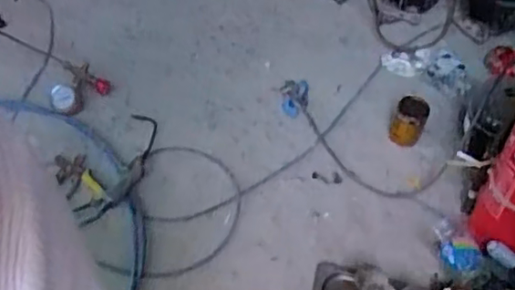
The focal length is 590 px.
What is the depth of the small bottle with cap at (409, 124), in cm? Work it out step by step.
Endpoints: (417, 96), (398, 146)
Real size: about 10.9 cm
Apparent size = sqrt((417 - 398)^2 + (146 - 96)^2) = 53 px
Depth = focal length * real size / apparent size = 590 * 10.9 / 53 = 121.3 cm
